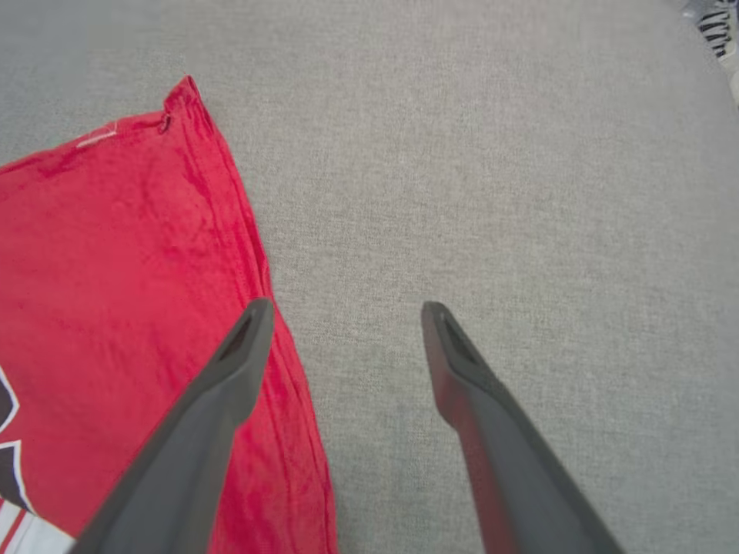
[request] Farther one, the surface at (558, 312) or the surface at (709, 105)? Reply in plain English.
[reply] The surface at (709, 105) is more distant.
[request] Roughly how far is the surface at (216, 368) from the surface at (641, 435) in the actual scene (centimeters)? Reply in plain English.
[reply] 21.9 cm or so.
[request] Between the surface at (216, 368) and the surface at (641, 435), which is nearer the lens? Reply in plain English.
[reply] The surface at (216, 368).
[request] What's the distance from my viewpoint to the surface at (323, 159) (centimeters)? Reply in plain English.
[reply] 23.9 cm, roughly.
[request] Find the distance between the surface at (277, 443) and the surface at (649, 473). Measure in centimeters. Reply in plain English.
[reply] approx 18.5 cm
[request] What's the spatial distance between the surface at (709, 105) and the surface at (323, 159) (centimeters)? Reply in plain English.
[reply] I get 29.4 cm.
[request] How far away from the viewer does the surface at (277, 443) sit (centimeters)? Reply in plain English.
[reply] I'd say 18.4 cm.
[request] Depth estimate for the surface at (649, 473), please. Measure in centimeters. Reply in plain English.
[reply] Its depth is about 19.6 cm.
